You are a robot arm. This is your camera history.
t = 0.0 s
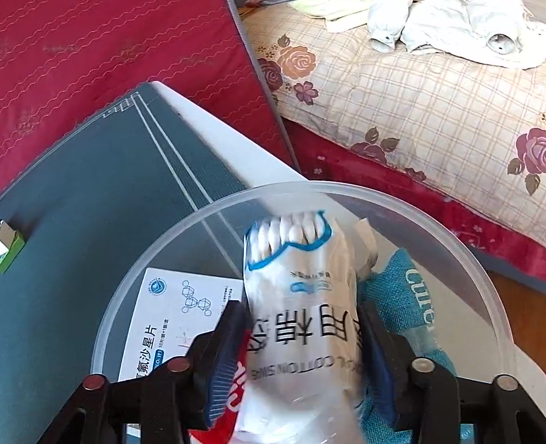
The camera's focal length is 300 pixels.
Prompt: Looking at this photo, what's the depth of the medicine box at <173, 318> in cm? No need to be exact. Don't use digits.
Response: Sixteen centimetres.

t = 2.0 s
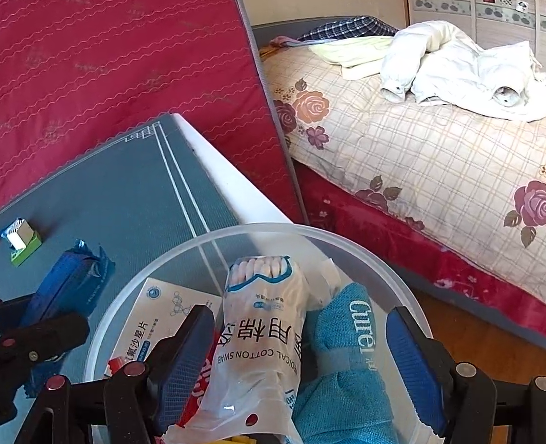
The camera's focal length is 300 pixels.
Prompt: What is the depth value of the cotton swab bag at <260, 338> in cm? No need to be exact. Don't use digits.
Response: Fourteen centimetres.

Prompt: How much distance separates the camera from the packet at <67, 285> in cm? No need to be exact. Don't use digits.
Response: Eleven centimetres.

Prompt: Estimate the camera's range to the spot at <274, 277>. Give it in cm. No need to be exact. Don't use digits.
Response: Seventeen centimetres.

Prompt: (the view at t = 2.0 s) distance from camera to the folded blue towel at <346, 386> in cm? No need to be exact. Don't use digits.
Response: Thirteen centimetres.

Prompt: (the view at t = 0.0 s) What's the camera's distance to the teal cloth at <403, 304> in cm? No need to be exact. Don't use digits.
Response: Twelve centimetres.

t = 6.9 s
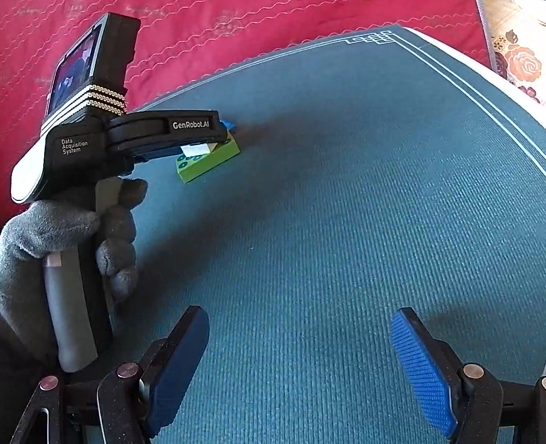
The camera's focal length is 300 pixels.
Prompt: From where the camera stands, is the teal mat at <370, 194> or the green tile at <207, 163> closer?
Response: The teal mat.

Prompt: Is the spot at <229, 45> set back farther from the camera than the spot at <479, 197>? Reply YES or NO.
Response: YES.

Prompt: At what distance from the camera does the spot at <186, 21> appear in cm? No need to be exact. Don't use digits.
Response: Fifty-three centimetres.

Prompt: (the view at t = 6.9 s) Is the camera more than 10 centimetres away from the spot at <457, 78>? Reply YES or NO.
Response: YES.

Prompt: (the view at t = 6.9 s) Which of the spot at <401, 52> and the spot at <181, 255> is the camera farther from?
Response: The spot at <401, 52>.

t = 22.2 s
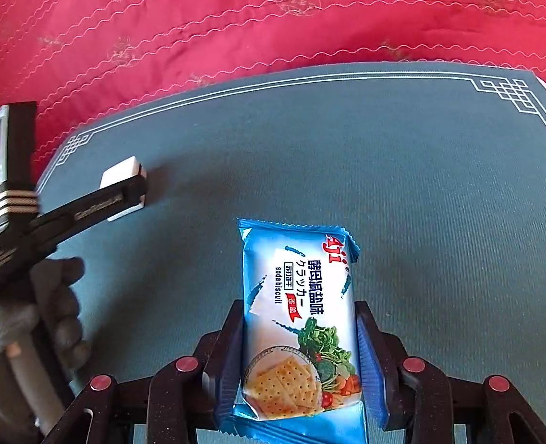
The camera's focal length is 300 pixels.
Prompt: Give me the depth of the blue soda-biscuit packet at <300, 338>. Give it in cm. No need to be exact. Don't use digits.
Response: Ten centimetres.

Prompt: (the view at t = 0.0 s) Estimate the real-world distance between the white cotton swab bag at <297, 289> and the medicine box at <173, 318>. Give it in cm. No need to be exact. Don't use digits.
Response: Nine centimetres.

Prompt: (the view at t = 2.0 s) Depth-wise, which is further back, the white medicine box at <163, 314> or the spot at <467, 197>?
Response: The spot at <467, 197>.

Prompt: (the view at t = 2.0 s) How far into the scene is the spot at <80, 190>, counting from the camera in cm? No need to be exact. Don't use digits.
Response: Forty-six centimetres.

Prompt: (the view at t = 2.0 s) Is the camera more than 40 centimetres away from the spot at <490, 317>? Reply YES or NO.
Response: YES.

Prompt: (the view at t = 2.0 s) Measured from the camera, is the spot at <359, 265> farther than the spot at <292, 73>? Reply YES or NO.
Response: NO.

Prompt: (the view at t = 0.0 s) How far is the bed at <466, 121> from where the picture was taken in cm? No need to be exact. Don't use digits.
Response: Sixty-three centimetres.

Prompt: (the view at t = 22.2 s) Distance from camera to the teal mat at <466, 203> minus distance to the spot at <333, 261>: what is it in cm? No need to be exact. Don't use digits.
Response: Seven centimetres.

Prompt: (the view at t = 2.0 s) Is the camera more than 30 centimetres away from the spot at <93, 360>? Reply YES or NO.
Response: NO.

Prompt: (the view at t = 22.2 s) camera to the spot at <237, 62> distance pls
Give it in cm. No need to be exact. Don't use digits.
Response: Forty-four centimetres.

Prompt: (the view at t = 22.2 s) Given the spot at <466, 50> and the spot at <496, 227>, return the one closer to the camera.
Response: The spot at <496, 227>.

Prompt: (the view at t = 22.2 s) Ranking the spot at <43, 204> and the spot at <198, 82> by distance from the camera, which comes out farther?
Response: The spot at <198, 82>.

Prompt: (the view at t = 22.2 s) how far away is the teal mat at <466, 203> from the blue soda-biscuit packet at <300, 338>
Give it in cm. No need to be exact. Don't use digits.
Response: Seventeen centimetres.

